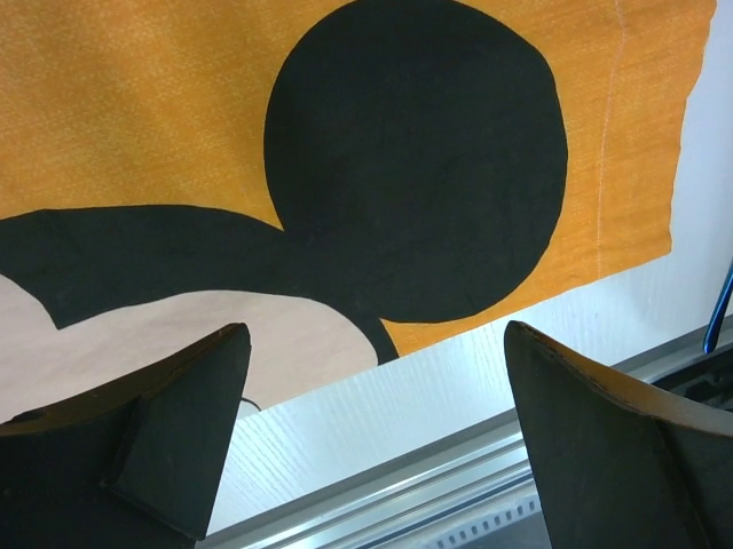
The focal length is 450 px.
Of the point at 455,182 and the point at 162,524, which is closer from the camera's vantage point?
the point at 162,524

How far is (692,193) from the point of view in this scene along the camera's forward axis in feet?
0.813

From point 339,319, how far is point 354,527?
21.0cm

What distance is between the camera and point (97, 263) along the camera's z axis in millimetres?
182

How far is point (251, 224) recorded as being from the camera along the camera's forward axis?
0.190m

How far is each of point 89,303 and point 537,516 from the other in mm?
407

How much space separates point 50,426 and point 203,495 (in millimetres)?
56

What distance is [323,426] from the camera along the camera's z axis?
27.5 cm

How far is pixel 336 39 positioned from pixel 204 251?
3.93 inches

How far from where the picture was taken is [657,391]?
0.289ft

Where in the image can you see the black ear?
(417, 159)

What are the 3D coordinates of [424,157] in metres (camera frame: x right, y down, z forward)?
(0.022, -0.051, 0.193)

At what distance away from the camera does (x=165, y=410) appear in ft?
0.300

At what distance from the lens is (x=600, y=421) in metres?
0.084

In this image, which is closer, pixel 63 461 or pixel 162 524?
pixel 63 461

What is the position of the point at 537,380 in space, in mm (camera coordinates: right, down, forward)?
(43, 28, 117)

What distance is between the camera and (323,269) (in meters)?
0.210

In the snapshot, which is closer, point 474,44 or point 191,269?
point 474,44
